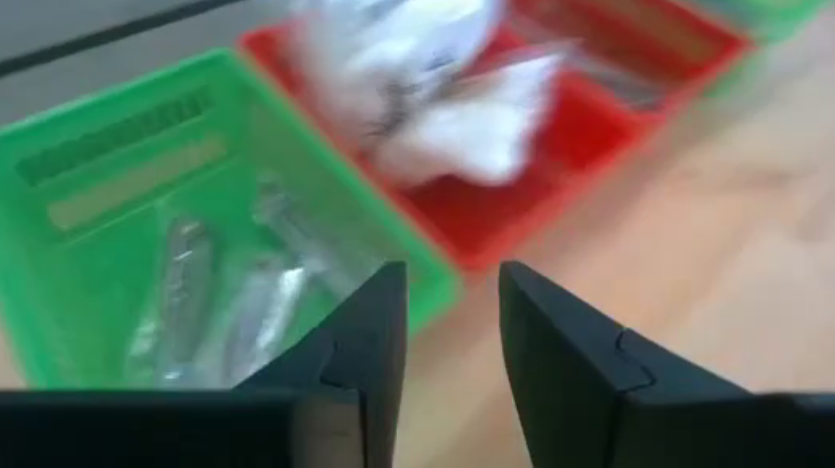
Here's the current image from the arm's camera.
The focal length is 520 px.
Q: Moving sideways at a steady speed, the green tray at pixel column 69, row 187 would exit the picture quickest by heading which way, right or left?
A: Left
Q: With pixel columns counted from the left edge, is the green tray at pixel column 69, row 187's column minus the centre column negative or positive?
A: Negative
